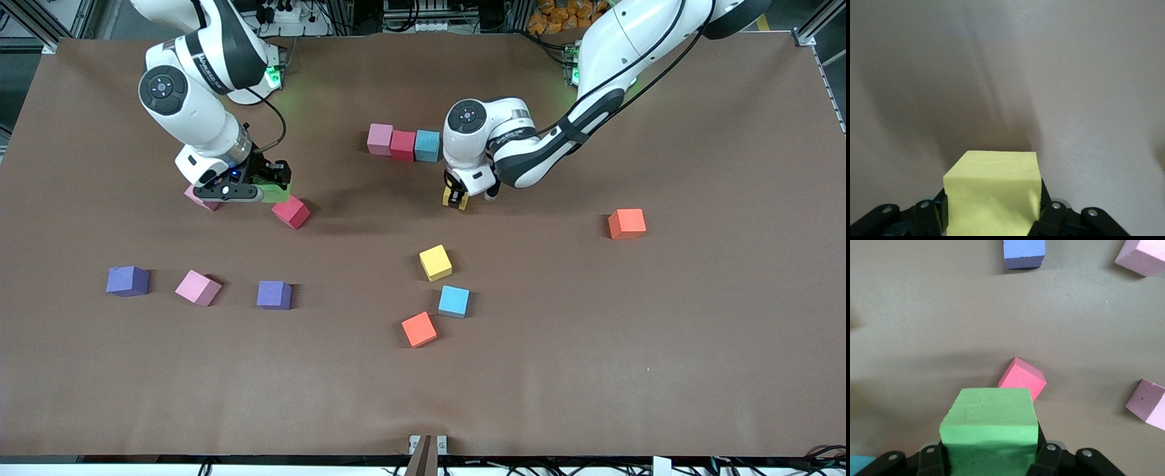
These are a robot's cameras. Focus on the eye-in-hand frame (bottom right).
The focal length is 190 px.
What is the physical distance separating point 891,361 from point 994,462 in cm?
34.0

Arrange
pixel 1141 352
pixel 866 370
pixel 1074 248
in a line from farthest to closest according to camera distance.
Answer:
pixel 866 370 > pixel 1141 352 > pixel 1074 248

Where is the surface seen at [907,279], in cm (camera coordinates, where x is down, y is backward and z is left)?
(-14.2, -33.7, 18.0)

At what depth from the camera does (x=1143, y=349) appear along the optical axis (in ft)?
1.102

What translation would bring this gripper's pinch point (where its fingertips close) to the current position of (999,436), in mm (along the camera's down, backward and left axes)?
(-13, 51, -5)

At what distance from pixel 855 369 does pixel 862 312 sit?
0.381 feet

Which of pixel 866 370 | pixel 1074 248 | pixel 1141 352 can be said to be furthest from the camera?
pixel 866 370

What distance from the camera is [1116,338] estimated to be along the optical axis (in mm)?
335

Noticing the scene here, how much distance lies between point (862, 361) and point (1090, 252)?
467mm

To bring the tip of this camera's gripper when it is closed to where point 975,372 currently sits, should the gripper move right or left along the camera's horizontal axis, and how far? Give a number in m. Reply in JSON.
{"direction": "left", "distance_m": 0.052}

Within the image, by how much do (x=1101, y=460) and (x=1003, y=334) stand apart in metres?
0.272

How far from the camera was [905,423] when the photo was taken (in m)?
0.393

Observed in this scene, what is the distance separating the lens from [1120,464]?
15.04 inches

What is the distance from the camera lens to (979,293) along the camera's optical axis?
1.099ft

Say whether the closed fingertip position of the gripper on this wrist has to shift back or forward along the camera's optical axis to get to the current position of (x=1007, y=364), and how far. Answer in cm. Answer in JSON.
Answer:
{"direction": "forward", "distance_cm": 19.3}

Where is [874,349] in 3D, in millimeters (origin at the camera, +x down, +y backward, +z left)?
(-18, -366, 260)

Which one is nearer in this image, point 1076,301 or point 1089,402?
point 1076,301

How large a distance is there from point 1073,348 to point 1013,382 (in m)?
0.130

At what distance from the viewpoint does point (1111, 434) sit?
0.371 m

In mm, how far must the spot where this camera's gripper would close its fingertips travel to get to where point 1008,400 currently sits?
36

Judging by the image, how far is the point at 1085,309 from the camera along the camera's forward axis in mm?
329

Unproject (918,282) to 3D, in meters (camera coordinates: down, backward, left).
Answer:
(-0.136, -0.338, 0.162)

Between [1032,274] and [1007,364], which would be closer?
[1032,274]

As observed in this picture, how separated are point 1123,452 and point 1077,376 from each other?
18.6 centimetres

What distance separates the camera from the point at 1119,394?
0.354 m

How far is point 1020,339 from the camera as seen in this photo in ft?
1.135

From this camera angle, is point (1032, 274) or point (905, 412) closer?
point (1032, 274)
